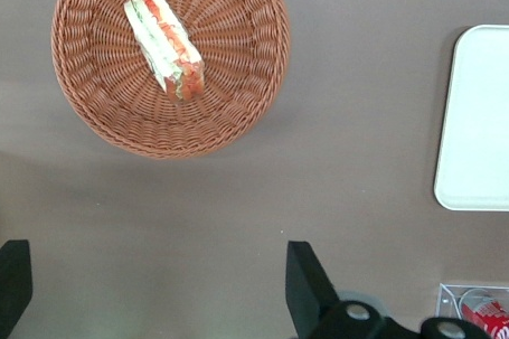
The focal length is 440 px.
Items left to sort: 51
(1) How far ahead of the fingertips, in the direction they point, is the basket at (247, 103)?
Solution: about 0.407 metres
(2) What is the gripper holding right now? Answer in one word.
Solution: Nothing
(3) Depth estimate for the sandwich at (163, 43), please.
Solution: about 0.493 metres
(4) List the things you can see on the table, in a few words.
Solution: Wicker basket, wrapped sandwich, white tray, red can in clear container
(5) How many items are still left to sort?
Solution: There are 51 items left to sort.
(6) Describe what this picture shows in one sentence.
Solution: A robot gripper's black fingers are over a grey surface with a wrapped sandwich in a round wicker basket, a white tray and a red can in a clear container.
